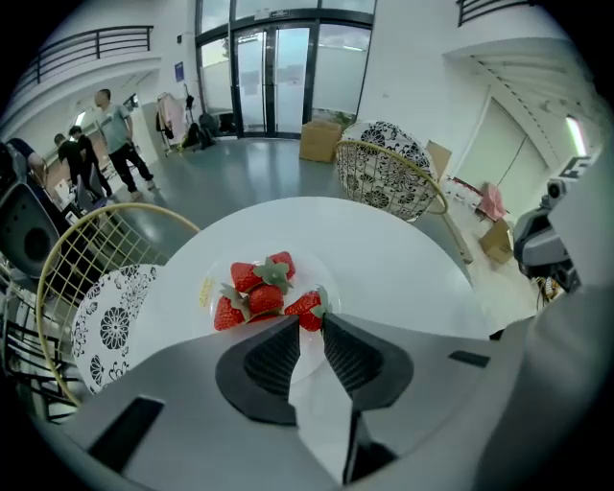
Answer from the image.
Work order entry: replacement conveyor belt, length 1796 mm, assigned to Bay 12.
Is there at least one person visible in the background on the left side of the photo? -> Yes, people are visible in the background on the left.
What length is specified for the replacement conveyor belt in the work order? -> The specified length of the replacement conveyor belt is 1796 mm.
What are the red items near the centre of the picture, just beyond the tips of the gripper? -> Strawberries
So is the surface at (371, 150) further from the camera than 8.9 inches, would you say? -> yes
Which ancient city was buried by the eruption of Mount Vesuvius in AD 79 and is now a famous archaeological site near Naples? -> The ancient city of Pompeii was buried by the eruption of Mount Vesuvius in AD 79.
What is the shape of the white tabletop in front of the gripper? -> Round
